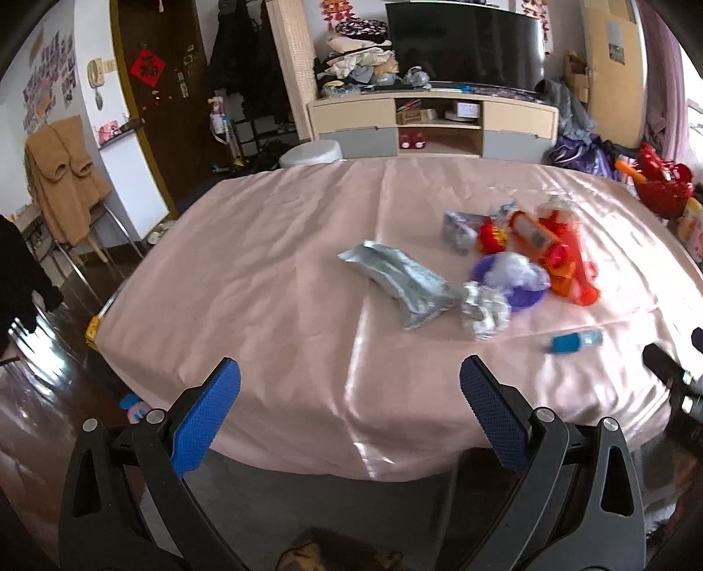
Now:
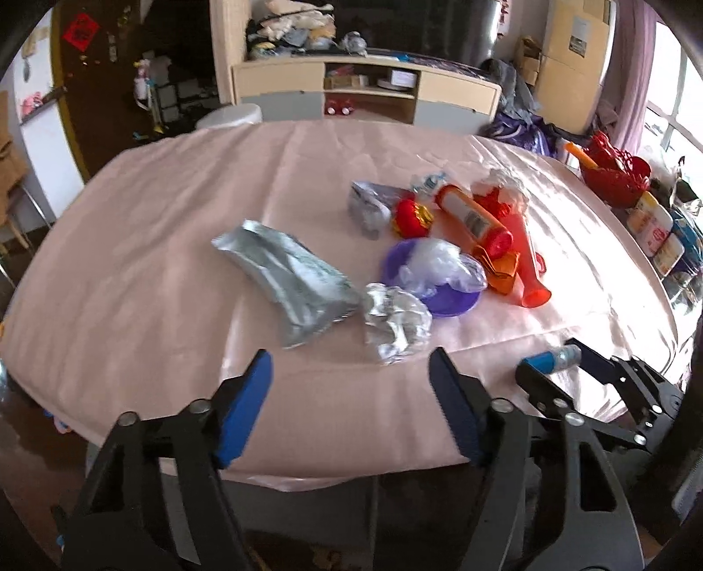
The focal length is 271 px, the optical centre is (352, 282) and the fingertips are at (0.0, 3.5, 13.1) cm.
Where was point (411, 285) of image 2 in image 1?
[493, 286]
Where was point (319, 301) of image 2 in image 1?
[429, 296]
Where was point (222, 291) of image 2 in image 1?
[349, 291]
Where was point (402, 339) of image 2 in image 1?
[490, 320]
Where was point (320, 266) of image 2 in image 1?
[428, 273]
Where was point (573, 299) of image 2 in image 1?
[622, 299]
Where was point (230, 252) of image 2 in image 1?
[355, 263]
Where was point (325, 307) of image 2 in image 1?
[433, 301]
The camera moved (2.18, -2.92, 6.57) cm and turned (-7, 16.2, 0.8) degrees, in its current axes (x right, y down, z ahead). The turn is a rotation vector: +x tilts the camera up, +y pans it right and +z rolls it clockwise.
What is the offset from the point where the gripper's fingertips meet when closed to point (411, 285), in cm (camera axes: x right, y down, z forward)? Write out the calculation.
Match in image 1: (493, 286)
Lens distortion: large, but it has little effect on this depth
Corrected for the turn = (493, 286) rotated by (7, -16.2, -0.8) degrees = (406, 252)
Parallax in y = 252 - 285 = -33 px
Pixels from centre = 252 - 282 = -30 px
Depth = (focal length × move down - pixels from centre × move ahead) / parallax = (271 × (-2.92) - (-30) × 6.57) / (-33) = (-791.32 - (-197.1)) / (-33) = -594.22 / (-33) = 18.0 cm
Right of the camera = (x - centre x) × depth / focal length = (411 - 352) × 18.0 / 271 = 3.9 cm
Down from the camera = (y - centre y) × depth / focal length = (285 - 282) × 18.0 / 271 = 0.2 cm
Offset = (right, down, depth) - fingertips = (3.9, 0.2, 18.0) - (0.0, 3.5, 13.1) = (3.9, -3.3, 4.9) cm
If I closed now, would that point be between the fingertips? no
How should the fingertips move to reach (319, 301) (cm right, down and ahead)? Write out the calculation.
Match in image 1: (429, 296)
Lens distortion: small
Corrected for the turn = (429, 296) rotated by (7, -16.2, -0.8) degrees = (350, 262)
Parallax in y = 262 - 301 = -39 px
Pixels from centre = 262 - 282 = -20 px
Depth = (focal length × move down - pixels from centre × move ahead) / parallax = (271 × (-2.92) - (-20) × 6.57) / (-39) = (-791.32 - (-131.4)) / (-39) = -659.92 / (-39) = 16.9 cm
Right of the camera = (x - centre x) × depth / focal length = (319 - 352) × 16.9 / 271 = -2.1 cm
Down from the camera = (y - centre y) × depth / focal length = (301 - 282) × 16.9 / 271 = 1.2 cm
Offset = (right, down, depth) - fingertips = (-2.1, 1.2, 16.9) - (0.0, 3.5, 13.1) = (-2.1, -2.3, 3.8) cm
If I closed now, would that point be between the fingertips? no
